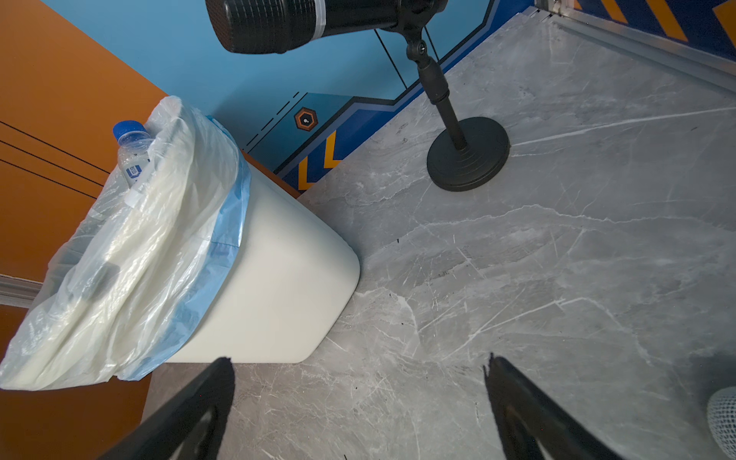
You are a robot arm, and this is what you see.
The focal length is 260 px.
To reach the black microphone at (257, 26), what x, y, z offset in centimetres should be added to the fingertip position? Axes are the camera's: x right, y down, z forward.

(-6.2, -16.4, 6.4)

